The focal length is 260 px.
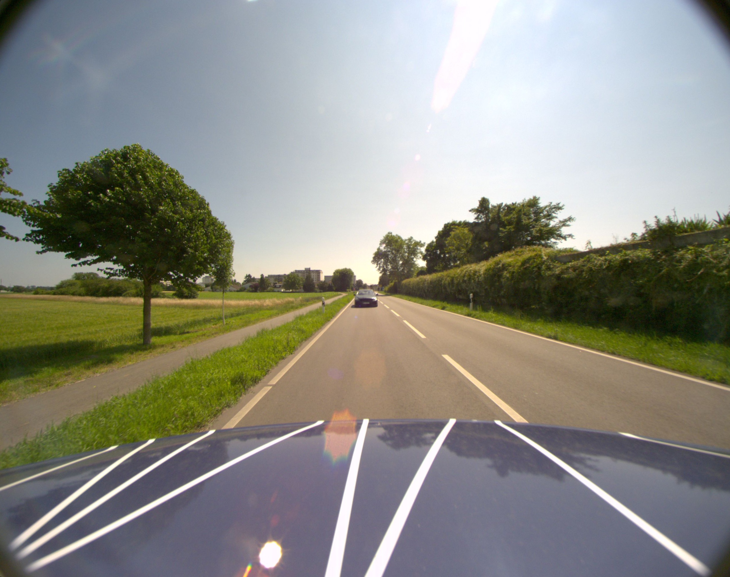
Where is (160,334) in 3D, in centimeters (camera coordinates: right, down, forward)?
(-1204, 253, 1500)

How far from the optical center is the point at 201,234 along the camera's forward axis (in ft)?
34.0

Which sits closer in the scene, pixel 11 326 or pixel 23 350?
pixel 23 350

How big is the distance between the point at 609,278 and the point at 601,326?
163 cm

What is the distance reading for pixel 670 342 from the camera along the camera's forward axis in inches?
235

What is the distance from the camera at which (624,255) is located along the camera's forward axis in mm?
7535

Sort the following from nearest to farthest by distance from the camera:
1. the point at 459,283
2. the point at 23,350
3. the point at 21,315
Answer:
the point at 23,350 → the point at 459,283 → the point at 21,315

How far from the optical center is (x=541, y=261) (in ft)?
36.4

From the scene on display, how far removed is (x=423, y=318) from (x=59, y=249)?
15110 mm

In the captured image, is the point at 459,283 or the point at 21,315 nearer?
the point at 459,283

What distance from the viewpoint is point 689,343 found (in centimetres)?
549

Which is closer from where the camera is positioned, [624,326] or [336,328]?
[624,326]

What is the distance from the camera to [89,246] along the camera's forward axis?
923 cm

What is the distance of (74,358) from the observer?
34.9 feet

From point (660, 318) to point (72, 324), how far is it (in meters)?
32.2

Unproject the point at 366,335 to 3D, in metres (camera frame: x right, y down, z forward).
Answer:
(0.00, 1.54, 8.96)

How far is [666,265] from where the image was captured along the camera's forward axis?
20.3 feet

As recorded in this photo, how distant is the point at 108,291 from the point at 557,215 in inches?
4045

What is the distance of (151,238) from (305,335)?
7501 mm

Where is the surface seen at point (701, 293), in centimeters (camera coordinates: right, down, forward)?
(721, 6, 552)

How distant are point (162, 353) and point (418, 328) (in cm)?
990

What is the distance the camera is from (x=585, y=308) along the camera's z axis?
862 cm

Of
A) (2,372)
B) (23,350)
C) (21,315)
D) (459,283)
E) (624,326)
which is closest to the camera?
(624,326)
